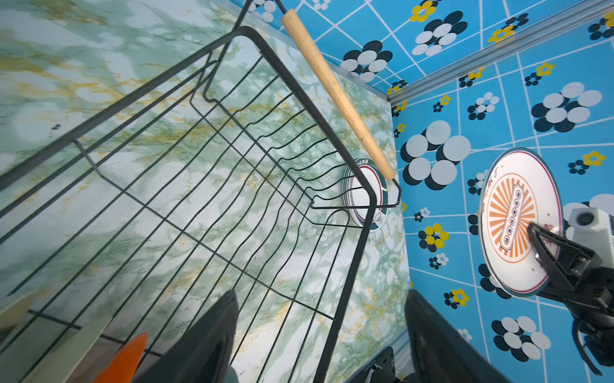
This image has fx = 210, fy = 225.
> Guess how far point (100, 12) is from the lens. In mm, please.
273 mm
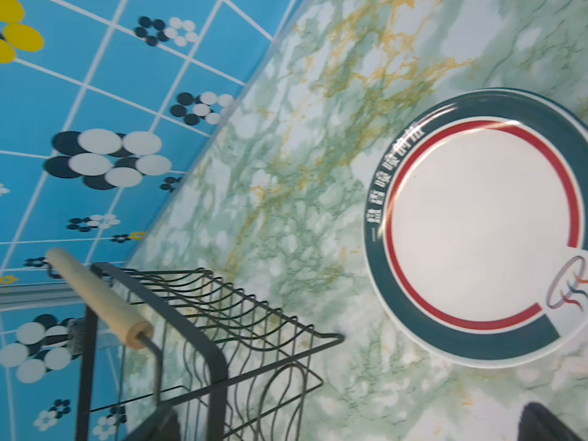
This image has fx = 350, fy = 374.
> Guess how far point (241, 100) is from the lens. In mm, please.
544 mm
